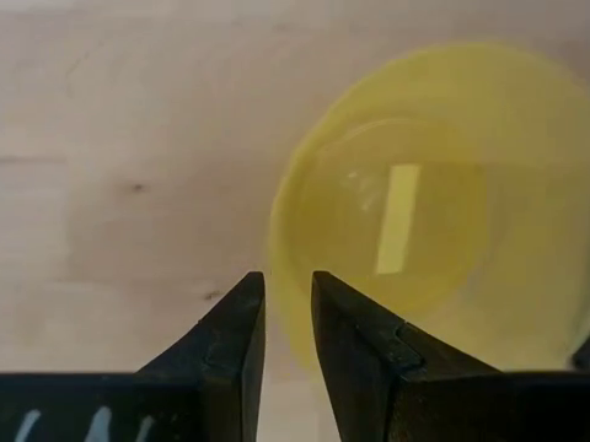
Q: For the hand to aim right at the yellow bowl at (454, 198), up or down according to its camera?
[A] up
[B] down
A: A
Q: You're trying to reach the yellow bowl. Move left or right?
[A] right
[B] left
A: A
Q: Give the along-axis distance from the fingertip plane to the yellow bowl.
[A] 0.030 m
[B] 0.059 m
A: B
